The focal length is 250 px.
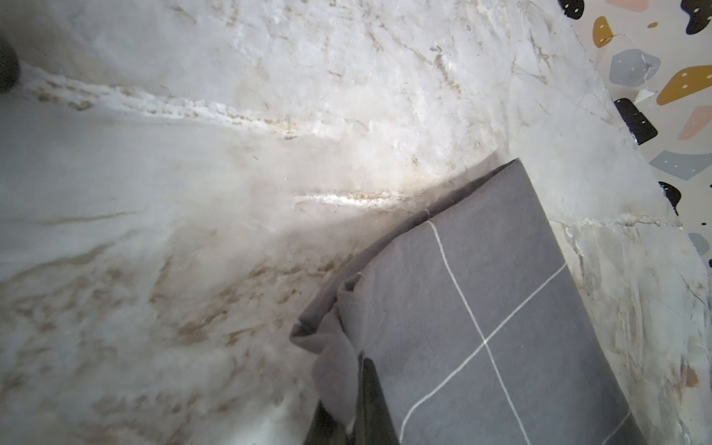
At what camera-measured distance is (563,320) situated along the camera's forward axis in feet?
0.473

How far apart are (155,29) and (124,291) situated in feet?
0.330

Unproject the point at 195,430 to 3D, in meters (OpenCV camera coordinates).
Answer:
(-0.058, 0.070, 0.092)

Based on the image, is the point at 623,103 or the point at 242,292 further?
the point at 623,103

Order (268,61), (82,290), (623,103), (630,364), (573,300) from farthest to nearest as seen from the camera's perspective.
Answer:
(623,103) > (630,364) > (573,300) > (268,61) > (82,290)

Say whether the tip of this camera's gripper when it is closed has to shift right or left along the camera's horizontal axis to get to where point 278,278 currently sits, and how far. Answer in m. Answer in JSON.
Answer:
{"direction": "left", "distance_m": 0.032}

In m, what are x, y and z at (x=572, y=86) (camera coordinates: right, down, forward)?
(0.179, -0.107, 0.203)

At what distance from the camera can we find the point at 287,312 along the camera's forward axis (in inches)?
4.23

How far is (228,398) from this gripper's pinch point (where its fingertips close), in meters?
0.050

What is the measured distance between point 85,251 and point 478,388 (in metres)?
0.170

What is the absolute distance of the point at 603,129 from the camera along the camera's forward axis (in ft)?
0.693

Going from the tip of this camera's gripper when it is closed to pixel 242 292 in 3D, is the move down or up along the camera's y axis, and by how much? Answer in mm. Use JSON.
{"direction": "up", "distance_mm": 25}

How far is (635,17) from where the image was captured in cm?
23.5

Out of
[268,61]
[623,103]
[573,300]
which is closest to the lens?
[268,61]

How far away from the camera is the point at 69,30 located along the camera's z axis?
94 mm

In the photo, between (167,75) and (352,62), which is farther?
(352,62)

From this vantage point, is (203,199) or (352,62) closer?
(203,199)

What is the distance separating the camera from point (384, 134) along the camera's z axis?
13.5cm

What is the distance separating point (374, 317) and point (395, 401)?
0.109 feet

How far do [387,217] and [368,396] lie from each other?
77 mm

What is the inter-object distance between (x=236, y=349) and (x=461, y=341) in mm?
99

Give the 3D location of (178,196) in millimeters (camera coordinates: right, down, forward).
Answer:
(-70, -11, 99)

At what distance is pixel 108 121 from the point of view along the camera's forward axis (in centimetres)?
9.5

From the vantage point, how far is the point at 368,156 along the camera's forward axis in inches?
5.12

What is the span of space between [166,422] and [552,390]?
0.184 metres

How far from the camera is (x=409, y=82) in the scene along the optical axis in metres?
0.145

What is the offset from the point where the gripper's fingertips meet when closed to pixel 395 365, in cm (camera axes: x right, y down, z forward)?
(1.7, 0.2, 0.6)
